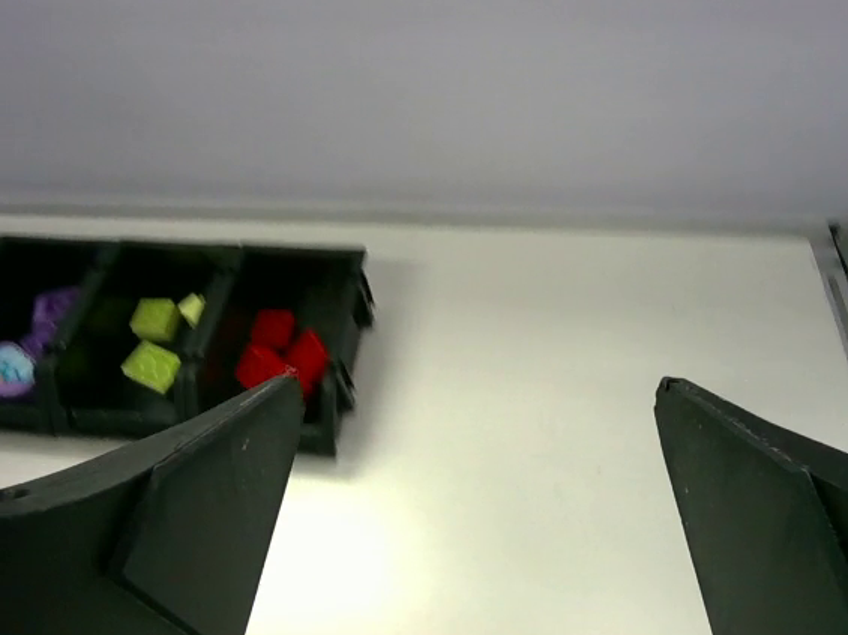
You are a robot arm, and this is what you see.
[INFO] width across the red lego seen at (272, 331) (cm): 4
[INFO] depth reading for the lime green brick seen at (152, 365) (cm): 53
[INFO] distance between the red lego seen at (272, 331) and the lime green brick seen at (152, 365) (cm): 11
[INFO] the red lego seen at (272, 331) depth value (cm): 54
